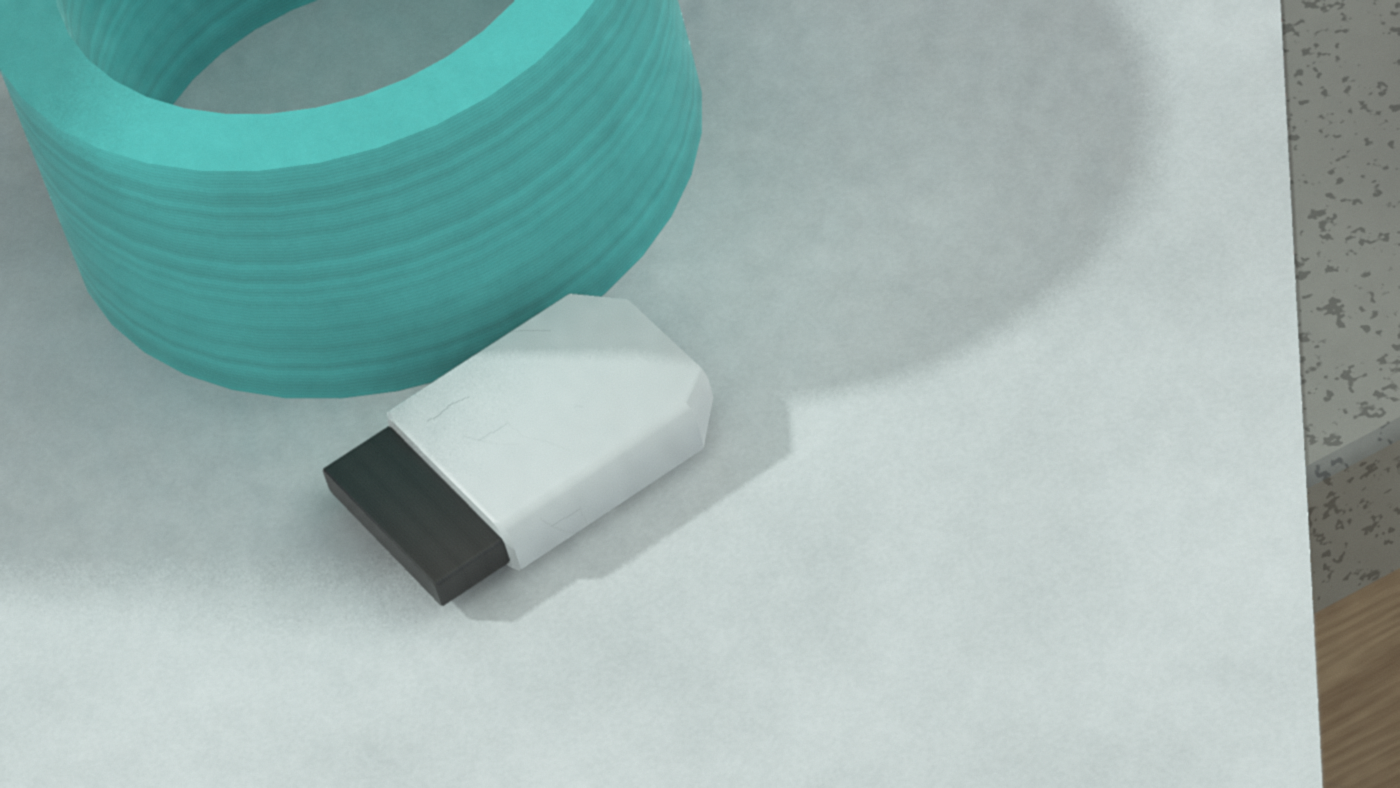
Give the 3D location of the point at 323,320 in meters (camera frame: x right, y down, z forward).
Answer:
(-0.054, -0.011, 0.816)

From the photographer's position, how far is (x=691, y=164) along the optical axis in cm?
84.5

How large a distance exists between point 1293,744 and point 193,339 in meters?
0.178

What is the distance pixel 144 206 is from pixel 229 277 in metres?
0.016

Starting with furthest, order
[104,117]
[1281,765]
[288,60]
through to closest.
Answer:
[288,60] → [104,117] → [1281,765]

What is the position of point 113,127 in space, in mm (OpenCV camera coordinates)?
(-83, -38, 805)

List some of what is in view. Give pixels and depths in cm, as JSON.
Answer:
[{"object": "plug", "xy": [526, 443], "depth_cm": 80.2}]

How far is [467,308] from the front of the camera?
81.8 cm

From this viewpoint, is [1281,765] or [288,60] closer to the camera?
[1281,765]

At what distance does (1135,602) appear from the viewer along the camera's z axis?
2.540 ft

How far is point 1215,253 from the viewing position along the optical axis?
814mm

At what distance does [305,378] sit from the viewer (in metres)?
0.826

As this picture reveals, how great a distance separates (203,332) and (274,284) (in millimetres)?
19

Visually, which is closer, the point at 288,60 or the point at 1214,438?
the point at 1214,438

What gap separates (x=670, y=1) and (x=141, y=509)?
0.351ft

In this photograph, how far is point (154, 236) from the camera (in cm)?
81.2

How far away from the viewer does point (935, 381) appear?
80.8 cm

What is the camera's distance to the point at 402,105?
797 mm
